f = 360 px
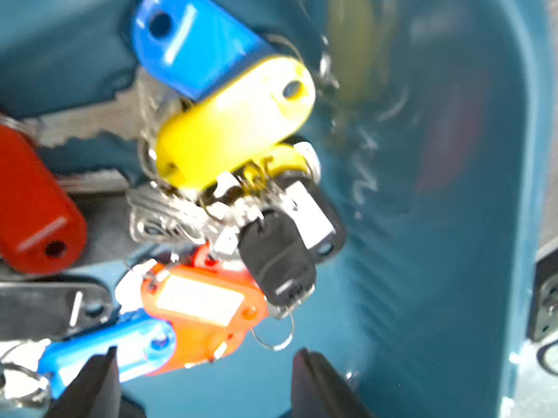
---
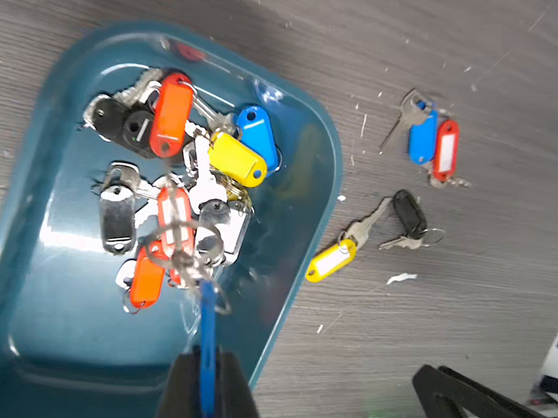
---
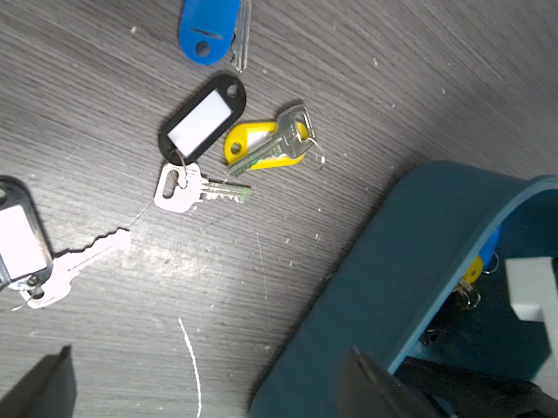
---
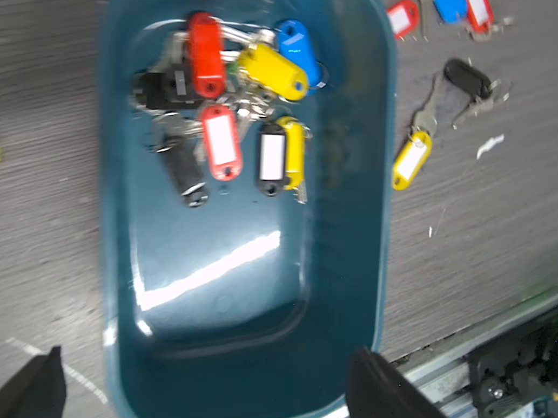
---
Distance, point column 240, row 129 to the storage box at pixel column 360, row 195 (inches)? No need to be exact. 3
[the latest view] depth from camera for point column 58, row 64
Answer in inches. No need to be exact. 7
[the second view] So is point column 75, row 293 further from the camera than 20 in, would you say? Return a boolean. false
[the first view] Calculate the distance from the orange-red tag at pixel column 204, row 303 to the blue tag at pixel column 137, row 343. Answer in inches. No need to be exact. 1
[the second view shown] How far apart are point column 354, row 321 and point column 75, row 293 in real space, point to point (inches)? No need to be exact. 10
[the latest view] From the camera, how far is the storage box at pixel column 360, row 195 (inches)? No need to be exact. 10
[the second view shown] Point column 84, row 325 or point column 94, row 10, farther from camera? point column 84, row 325
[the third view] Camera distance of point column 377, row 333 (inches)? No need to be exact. 8
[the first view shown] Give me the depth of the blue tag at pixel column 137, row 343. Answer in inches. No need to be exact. 5
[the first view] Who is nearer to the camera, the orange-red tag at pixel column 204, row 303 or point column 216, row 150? point column 216, row 150
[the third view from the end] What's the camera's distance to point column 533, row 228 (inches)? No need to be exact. 18
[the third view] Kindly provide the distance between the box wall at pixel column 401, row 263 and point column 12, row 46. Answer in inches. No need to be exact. 8
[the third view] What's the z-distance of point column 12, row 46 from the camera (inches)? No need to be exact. 4
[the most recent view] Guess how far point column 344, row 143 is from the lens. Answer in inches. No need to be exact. 10
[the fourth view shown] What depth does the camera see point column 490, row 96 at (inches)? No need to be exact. 14
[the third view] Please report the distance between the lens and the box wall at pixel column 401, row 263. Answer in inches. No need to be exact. 9
